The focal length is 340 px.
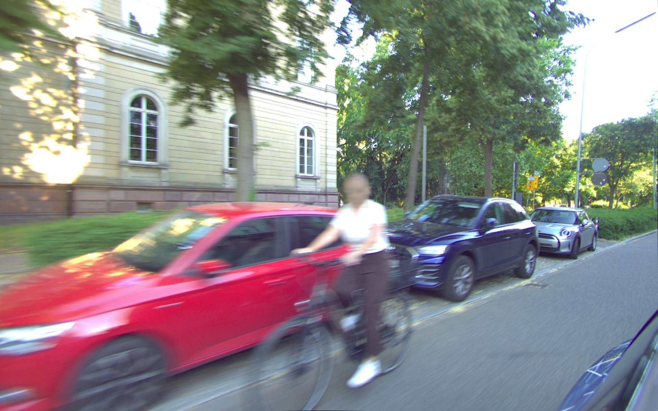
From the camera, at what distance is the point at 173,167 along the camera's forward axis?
58.1 ft

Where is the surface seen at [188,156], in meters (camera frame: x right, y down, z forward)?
(-7.30, -2.35, 18.21)

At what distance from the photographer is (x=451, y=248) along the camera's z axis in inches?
208

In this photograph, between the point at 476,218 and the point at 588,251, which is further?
the point at 588,251

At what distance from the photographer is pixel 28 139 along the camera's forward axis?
14.4 m

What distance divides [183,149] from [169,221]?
15895mm

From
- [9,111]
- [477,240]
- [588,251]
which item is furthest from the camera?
[9,111]

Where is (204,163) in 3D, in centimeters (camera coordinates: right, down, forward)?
(-662, -200, 1876)

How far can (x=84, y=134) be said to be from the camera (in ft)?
49.5

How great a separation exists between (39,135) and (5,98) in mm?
1695

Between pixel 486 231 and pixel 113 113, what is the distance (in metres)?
16.8

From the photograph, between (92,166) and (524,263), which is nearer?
(524,263)

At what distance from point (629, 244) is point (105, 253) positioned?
1701cm

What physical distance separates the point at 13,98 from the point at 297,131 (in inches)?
557

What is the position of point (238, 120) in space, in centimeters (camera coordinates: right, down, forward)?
(-184, -168, 728)

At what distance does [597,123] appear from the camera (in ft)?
91.2

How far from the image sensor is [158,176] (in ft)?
56.4

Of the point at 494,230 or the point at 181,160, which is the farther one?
the point at 181,160

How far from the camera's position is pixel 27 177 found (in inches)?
563

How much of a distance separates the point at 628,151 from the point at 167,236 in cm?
3485

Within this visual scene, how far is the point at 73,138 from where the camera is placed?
50.4 ft

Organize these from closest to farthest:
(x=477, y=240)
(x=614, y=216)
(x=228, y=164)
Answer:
(x=477, y=240) < (x=614, y=216) < (x=228, y=164)

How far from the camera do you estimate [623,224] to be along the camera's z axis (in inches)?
633
